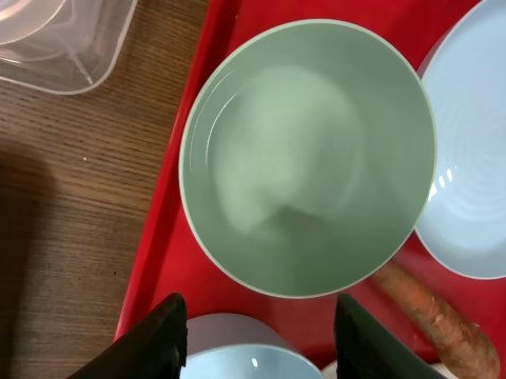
Need depth of the red serving tray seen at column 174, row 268 from the camera.
18.8cm.
Would the gripper still be short of the carrot after advancing 5cm in the direction it points?
Yes.
Quick one: lateral offset from the jaws to the green bowl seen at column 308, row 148?
Right by 2.6cm.
what is distance of the green bowl to the camera
19.0cm.
Exercise: find the lateral displacement from the fingertips to the red serving tray.
Left by 4.8cm.
how much do we shift the wrist sideways to center the fingers on the carrot
Right by 13.3cm.
